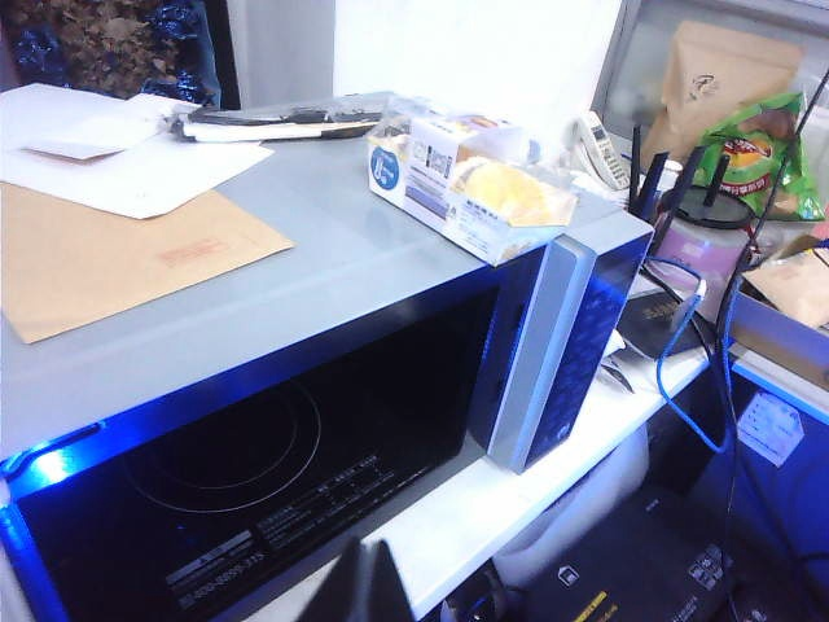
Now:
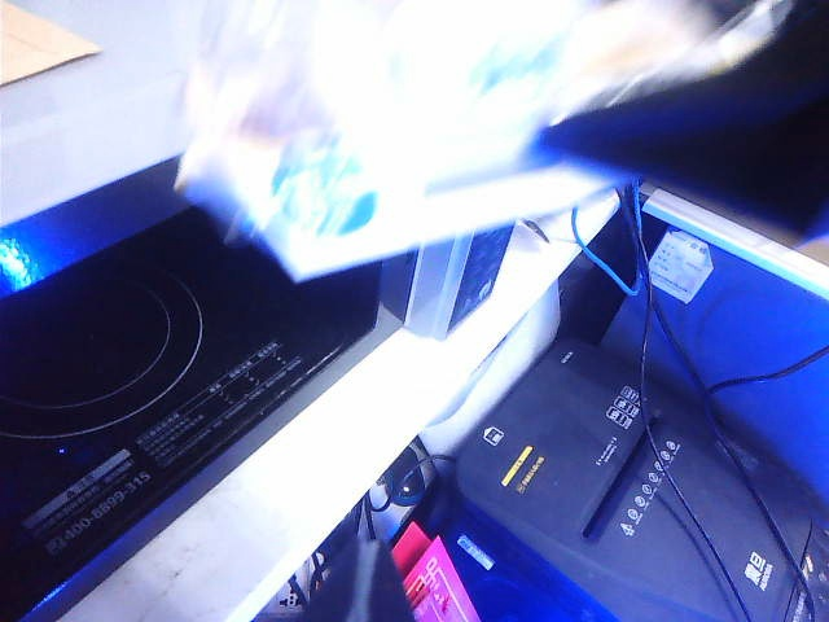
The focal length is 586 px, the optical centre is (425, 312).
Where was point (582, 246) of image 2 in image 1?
[666, 399]
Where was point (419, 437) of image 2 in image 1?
[493, 564]
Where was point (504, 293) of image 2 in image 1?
[581, 438]
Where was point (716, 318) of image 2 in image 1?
[809, 485]
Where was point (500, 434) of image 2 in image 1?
[575, 575]
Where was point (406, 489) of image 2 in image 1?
[476, 617]
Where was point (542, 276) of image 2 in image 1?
[623, 424]
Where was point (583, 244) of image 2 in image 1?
[668, 397]
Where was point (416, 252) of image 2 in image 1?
[502, 392]
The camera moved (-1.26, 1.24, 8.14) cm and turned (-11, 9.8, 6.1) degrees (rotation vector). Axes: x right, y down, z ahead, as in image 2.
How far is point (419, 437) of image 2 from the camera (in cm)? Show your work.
Match in image 1: (493, 564)
Lens distortion: small
Corrected for the turn = (493, 564) rotated by (11, -9.8, -6.1) degrees = (410, 435)
Shift in x = 410 - 419 = -9 px, too small to triangulate
Estimated depth ≈ 72.8 cm
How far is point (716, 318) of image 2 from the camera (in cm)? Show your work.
Match in image 1: (809, 485)
Lens distortion: small
Corrected for the turn = (809, 485) rotated by (11, -9.8, -6.1) degrees = (679, 327)
Shift in x = 679 - 716 = -37 px
Pixels from centre = 679 - 425 = 254 px
Depth = (focal length * move right - pixels from centre * move ahead) / shift = (586 * (-1.26) - 254 * 8.14) / (-37) = (-738.36 - 2067.56) / (-37) = -2805.92 / (-37) = 75.8 cm
